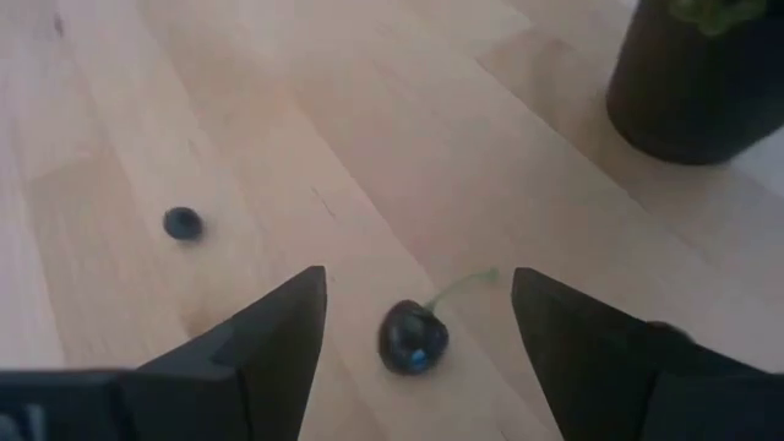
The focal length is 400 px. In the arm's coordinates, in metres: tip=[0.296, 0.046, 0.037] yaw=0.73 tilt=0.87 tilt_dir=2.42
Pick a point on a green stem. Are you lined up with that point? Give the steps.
Green stem: at (458, 284)
Going straight down, the gripper lands at: (437, 328)
Gap right in the picture ≈ 0.010 m
Gap up in the picture ≈ 0.022 m
Picture right, in the arm's axes = (cos(yaw), sin(yaw)) = (cos(0.73), sin(0.73)) = (0.745, 0.667)
Picture up, in the arm's axes = (-sin(yaw), cos(yaw)) = (-0.667, 0.745)
Move = gap right × picture right + gap up × picture up = 0.010 × (0.745, 0.667) + 0.022 × (-0.667, 0.745) = (-0.007, 0.023) m
Target = tip + move = (0.296, 0.046) + (-0.007, 0.023) = (0.289, 0.069) m
Length of the move = √((-0.007)² + 0.023²) = 0.024 m
Lined up (within 0.02 m)? 0.024 ≥ 0.02, so no
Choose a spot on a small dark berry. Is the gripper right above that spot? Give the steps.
Small dark berry: at (181, 221)
Going straight down, the gripper lands at: (437, 328)
Gap right in the picture ≈ -0.120 m
Gap up in the picture ≈ 0.055 m
Picture right, in the arm's axes = (cos(yaw), sin(yaw)) = (cos(0.73), sin(0.73)) = (0.745, 0.667)
Picture up, in the arm's axes = (-sin(yaw), cos(yaw)) = (-0.667, 0.745)
Move = gap right × picture right + gap up × picture up = -0.120 × (0.745, 0.667) + 0.055 × (-0.667, 0.745) = (-0.126, -0.039) m
Target = tip + move = (0.296, 0.046) + (-0.126, -0.039) = (0.170, 0.007) m
Length of the move = √((-0.126)² + (-0.039)²) = 0.132 m
Lined up (within 0.02 m)? 0.132 ≥ 0.02, so no
